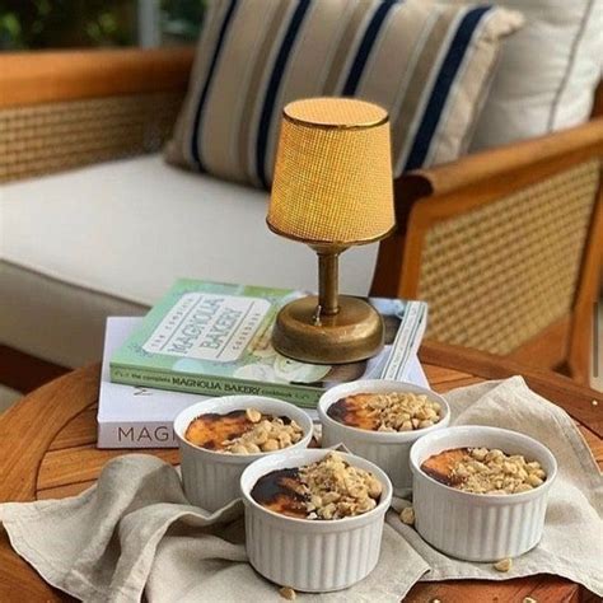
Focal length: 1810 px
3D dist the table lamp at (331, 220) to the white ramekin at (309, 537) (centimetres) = 28
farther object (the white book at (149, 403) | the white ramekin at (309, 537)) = white book
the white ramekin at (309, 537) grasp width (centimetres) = 9
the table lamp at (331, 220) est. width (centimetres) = 9
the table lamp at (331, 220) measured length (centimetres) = 19
